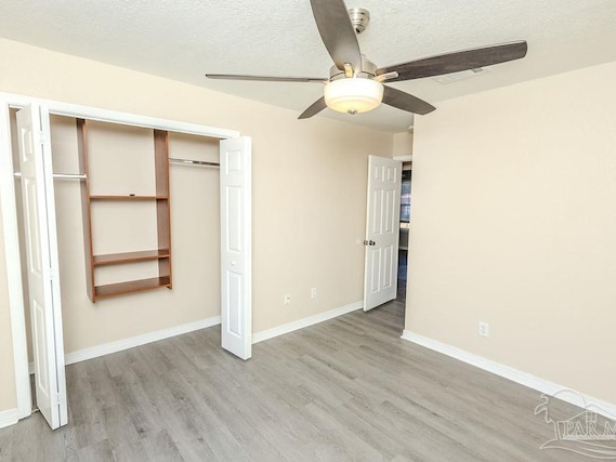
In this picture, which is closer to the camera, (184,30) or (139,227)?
(184,30)

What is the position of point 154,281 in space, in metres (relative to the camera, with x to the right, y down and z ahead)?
(-1.54, 0.51, 3.30)

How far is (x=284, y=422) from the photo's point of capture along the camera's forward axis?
2.27m

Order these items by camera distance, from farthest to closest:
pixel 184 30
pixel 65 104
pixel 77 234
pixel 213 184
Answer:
1. pixel 213 184
2. pixel 77 234
3. pixel 65 104
4. pixel 184 30

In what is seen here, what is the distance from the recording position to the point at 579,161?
8.10 feet

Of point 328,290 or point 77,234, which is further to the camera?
point 328,290

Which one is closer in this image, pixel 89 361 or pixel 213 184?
pixel 89 361

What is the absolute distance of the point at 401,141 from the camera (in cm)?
478

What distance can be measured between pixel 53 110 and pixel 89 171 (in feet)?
2.50

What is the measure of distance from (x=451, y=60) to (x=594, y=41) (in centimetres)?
128

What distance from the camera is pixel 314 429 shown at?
87.2 inches

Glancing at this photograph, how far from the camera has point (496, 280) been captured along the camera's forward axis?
2.95 metres

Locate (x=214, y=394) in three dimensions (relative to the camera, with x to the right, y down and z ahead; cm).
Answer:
(-73, 127, 257)

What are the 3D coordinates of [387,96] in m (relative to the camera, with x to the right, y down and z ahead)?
(0.43, -0.74, 1.81)

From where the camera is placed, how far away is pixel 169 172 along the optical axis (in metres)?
3.32

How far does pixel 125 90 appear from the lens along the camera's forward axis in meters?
2.62

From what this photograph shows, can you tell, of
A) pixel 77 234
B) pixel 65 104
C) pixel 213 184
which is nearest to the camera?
pixel 65 104

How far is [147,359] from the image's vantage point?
306 centimetres

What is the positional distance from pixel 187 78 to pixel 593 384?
400cm

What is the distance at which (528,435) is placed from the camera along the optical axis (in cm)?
216

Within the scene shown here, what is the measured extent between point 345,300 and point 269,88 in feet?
9.24

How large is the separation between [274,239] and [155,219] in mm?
1249

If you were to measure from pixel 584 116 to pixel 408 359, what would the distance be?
247cm
